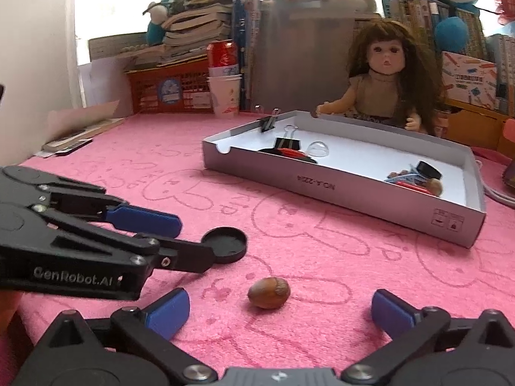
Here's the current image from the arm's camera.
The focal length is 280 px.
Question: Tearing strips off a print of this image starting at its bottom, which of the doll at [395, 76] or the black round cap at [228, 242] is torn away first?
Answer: the black round cap

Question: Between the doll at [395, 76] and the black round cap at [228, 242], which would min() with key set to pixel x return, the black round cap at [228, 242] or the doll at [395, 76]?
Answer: the black round cap

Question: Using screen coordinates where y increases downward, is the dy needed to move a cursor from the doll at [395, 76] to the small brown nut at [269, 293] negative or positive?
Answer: positive

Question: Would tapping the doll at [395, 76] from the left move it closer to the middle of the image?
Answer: no

